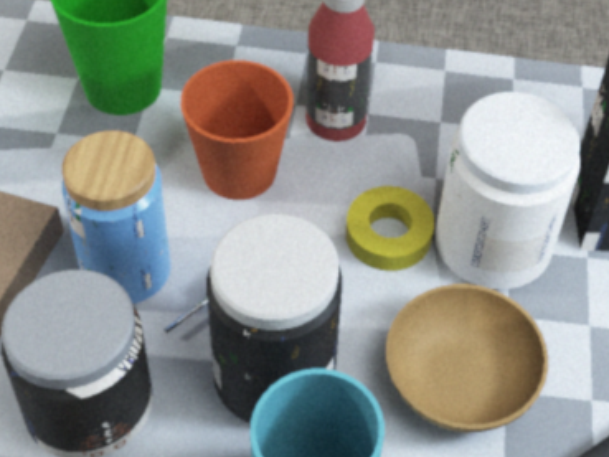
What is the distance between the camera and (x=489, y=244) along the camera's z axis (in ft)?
2.541

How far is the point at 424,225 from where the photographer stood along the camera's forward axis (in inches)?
32.69

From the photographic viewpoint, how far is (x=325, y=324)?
67.5cm

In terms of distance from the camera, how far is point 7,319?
681mm

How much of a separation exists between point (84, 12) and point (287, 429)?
1.269 feet

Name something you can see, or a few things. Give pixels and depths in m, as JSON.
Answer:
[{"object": "mug", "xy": [316, 449], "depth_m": 0.727}, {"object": "bottle", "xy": [339, 60], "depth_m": 0.827}]

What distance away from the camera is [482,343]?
78.9cm

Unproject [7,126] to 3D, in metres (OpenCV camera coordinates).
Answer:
(-0.230, -0.080, 0.905)

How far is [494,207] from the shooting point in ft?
2.433

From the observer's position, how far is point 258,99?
2.814 ft

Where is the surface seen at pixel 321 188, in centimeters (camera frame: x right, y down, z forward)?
(1.3, -3.0, 87.3)

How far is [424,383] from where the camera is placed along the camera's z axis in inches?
30.35
